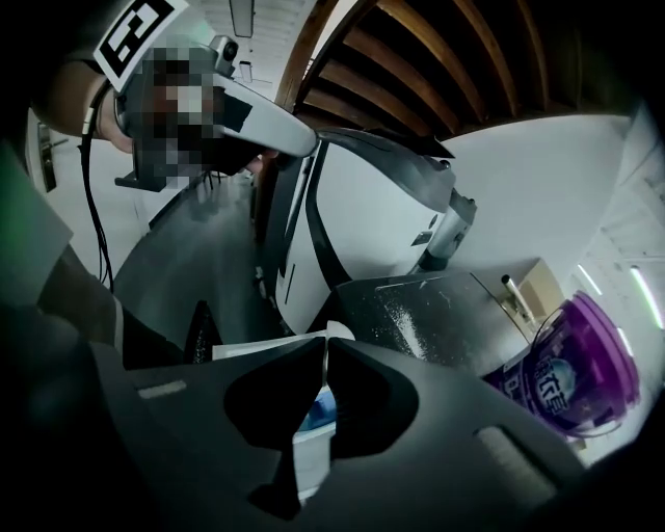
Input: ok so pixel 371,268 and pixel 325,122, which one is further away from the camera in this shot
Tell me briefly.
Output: I think pixel 325,122.
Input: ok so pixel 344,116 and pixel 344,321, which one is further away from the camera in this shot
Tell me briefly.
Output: I think pixel 344,116.
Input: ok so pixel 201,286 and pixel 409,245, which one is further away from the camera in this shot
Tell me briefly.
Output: I think pixel 201,286.
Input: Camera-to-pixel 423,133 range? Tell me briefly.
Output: Estimated at 108.3 centimetres.
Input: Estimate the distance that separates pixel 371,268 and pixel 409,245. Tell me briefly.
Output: That's roughly 13.7 centimetres.
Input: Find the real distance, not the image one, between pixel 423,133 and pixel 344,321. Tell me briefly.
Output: They're about 175.5 centimetres apart.
